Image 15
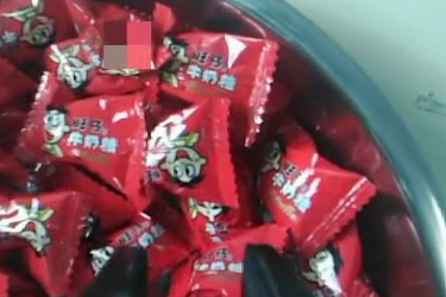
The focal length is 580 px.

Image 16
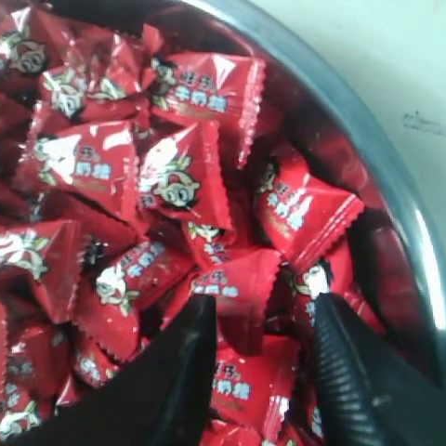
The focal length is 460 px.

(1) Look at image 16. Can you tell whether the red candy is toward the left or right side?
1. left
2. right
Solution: 2.
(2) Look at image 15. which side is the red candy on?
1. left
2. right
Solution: 2.
